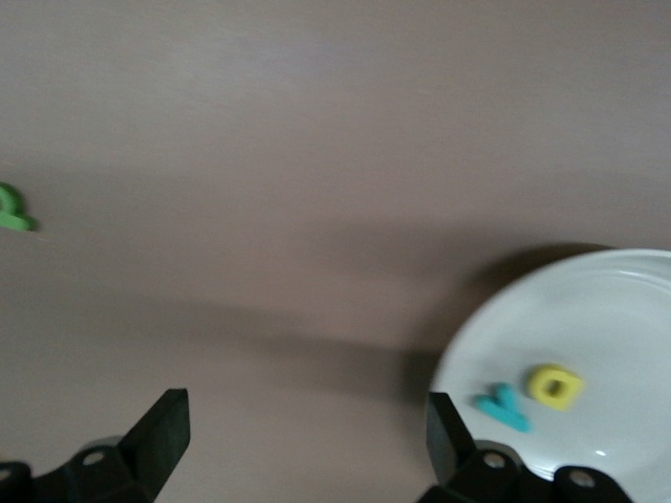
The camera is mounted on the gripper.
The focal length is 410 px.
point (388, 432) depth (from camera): 26.5 cm
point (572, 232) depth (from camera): 22.6 cm
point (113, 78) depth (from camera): 22.3 cm
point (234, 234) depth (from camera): 24.0 cm
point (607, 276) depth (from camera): 22.1 cm
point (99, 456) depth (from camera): 10.6 cm
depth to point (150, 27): 21.5 cm
